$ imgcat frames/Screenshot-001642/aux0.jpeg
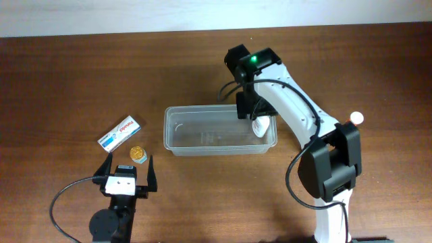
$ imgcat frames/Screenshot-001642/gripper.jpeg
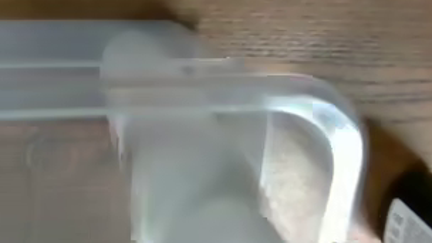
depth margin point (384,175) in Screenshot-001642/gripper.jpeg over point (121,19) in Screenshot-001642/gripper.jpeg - 7 cm
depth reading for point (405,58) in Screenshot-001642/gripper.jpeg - 22 cm
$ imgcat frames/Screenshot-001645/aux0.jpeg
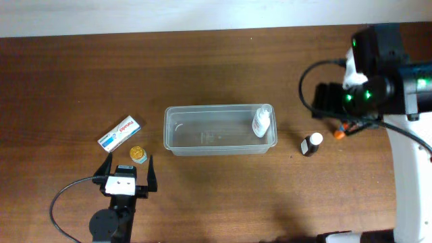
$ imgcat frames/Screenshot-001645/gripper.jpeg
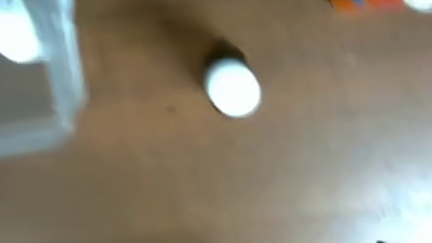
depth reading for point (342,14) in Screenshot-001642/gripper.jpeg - 20 cm
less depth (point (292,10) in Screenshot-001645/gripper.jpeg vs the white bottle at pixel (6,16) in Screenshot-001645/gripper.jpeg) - the white bottle at pixel (6,16) in Screenshot-001645/gripper.jpeg
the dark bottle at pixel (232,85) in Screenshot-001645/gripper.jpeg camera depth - 28 cm
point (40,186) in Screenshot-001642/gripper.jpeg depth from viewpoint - 20 cm
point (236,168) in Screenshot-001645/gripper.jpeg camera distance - 41 cm
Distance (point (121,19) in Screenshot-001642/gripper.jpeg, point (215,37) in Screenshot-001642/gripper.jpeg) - 4 cm
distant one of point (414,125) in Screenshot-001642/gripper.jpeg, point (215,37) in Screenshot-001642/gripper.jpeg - point (414,125) in Screenshot-001642/gripper.jpeg
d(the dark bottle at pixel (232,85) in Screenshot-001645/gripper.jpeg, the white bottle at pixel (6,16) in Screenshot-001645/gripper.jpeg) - 15 cm
